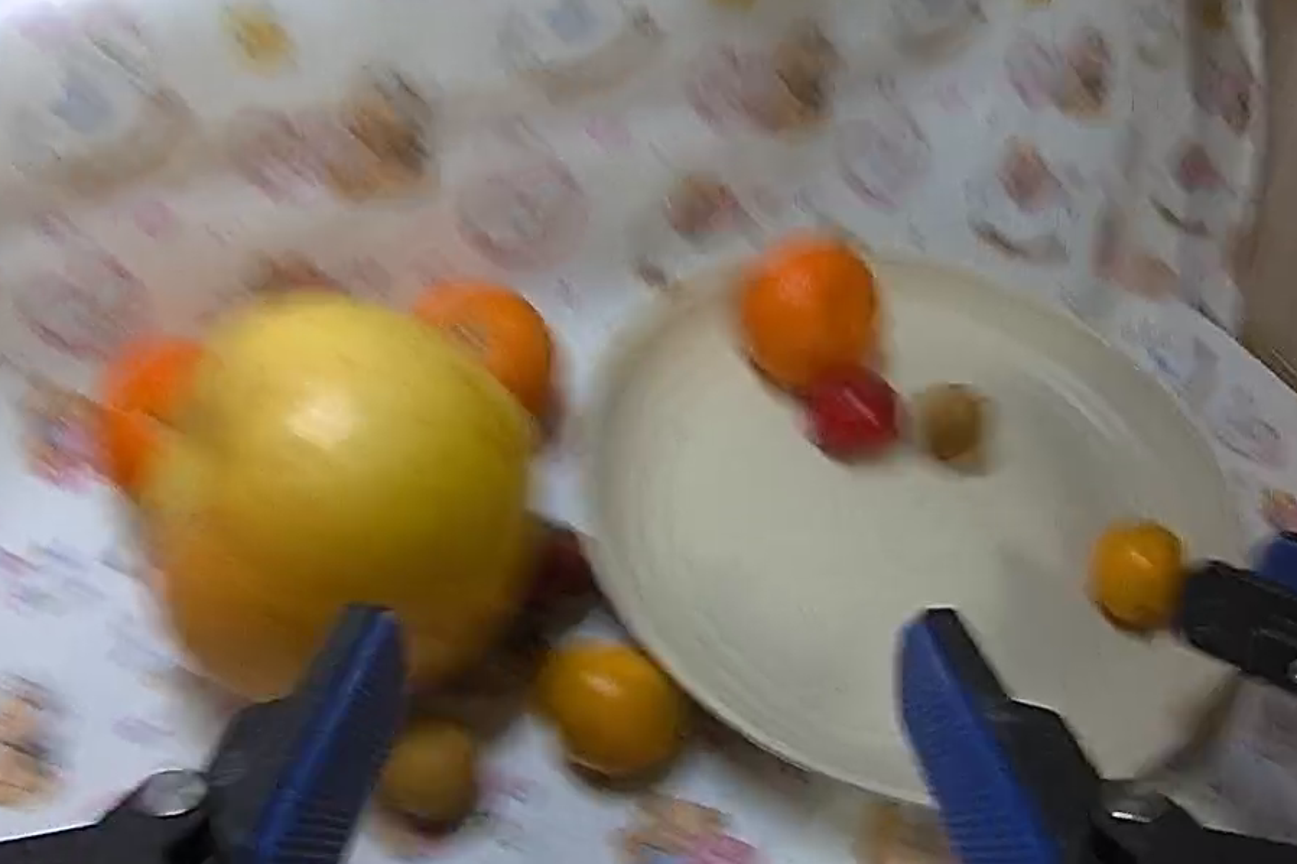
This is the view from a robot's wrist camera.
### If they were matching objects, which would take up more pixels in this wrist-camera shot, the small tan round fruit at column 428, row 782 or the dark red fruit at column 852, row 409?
The small tan round fruit.

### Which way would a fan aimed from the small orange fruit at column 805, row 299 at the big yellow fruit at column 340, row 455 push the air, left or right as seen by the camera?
Left.

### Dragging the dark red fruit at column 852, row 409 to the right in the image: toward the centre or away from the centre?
Away from the centre.

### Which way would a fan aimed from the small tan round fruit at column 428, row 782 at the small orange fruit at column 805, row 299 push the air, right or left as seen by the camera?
Right.

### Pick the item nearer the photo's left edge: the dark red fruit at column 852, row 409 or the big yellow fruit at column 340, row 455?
The big yellow fruit.

